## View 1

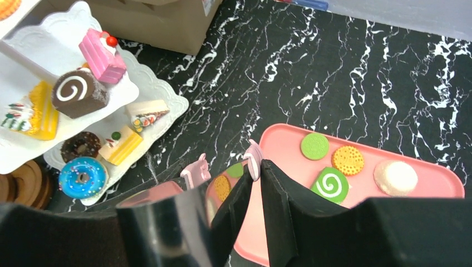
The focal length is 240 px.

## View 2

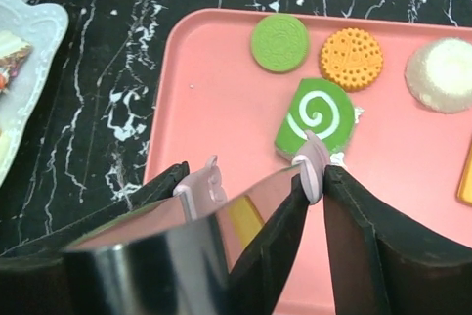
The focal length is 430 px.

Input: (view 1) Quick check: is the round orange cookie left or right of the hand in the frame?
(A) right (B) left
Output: A
